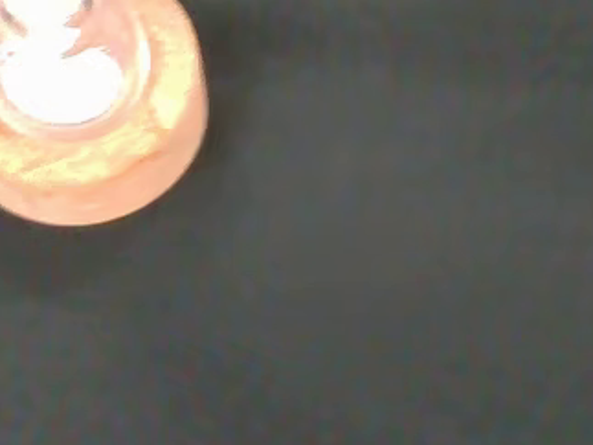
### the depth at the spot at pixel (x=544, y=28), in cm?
The spot at pixel (x=544, y=28) sits about 36.7 cm away.

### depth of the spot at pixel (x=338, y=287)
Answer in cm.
The spot at pixel (x=338, y=287) sits about 33.1 cm away.

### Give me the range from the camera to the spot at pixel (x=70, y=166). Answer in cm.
It's 31.4 cm away.

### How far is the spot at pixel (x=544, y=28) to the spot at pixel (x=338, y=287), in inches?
Straight line: 4.5 in.

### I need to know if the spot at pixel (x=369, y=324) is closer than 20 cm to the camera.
no

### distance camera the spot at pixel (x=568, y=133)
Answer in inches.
I'd estimate 13.9 in.

